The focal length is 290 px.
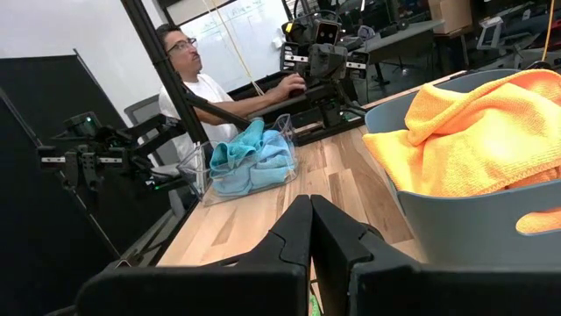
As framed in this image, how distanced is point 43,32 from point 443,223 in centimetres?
345.0

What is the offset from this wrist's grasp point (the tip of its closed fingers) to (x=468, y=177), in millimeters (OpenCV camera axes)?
(145, -2, 131)

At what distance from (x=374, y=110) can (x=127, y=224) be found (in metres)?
2.866

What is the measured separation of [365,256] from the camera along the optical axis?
0.062m

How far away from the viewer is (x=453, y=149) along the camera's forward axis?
26.9cm

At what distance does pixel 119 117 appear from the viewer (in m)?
2.979

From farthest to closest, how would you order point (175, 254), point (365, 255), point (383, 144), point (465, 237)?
point (175, 254), point (383, 144), point (465, 237), point (365, 255)

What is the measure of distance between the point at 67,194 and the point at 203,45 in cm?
224.9

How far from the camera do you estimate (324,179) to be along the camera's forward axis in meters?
0.547

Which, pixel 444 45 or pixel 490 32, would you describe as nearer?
pixel 490 32

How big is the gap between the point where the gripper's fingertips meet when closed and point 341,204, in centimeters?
35.2

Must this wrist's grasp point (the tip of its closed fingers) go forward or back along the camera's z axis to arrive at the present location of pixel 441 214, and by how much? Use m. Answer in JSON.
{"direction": "forward", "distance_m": 0.080}

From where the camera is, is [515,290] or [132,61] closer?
[515,290]

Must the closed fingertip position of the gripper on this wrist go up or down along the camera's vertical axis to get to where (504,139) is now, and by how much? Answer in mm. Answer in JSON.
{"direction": "up", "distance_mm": 35}

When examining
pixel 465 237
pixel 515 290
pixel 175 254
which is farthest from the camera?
pixel 175 254

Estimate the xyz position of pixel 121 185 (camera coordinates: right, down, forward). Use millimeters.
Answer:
(-1584, 259, 2712)

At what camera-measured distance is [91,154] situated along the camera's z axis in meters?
0.674

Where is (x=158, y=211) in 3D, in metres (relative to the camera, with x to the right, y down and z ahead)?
(-1.399, 0.583, 3.092)

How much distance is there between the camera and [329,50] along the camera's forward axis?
0.523m

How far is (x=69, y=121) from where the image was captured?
0.716 metres

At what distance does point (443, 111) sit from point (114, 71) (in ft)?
11.408

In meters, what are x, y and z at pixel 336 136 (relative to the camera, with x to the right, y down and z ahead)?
(0.130, -0.057, 0.738)

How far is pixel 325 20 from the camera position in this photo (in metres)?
0.564

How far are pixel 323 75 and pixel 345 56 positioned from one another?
0.178ft

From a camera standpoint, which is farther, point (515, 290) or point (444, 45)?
point (444, 45)

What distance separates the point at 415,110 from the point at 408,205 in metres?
0.178

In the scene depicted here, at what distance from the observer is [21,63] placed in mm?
2198
